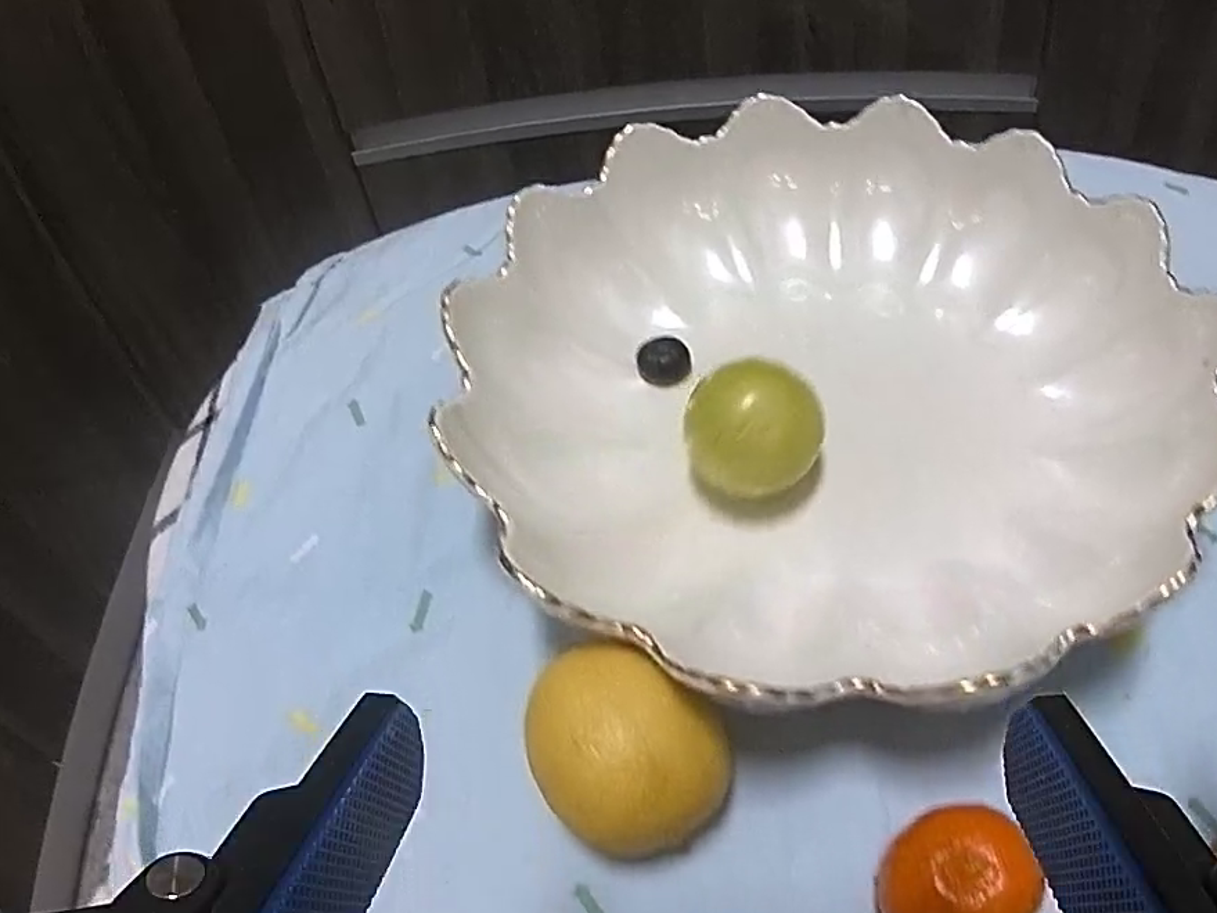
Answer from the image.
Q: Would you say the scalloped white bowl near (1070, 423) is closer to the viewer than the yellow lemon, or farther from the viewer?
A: Farther
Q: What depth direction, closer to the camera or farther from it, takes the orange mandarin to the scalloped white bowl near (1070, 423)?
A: Farther
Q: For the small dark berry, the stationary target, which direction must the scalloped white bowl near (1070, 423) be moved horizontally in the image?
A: Left
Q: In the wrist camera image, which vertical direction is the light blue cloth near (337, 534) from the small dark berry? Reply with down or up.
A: Down
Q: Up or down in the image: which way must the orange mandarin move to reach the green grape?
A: Up
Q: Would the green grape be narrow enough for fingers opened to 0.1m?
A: Yes
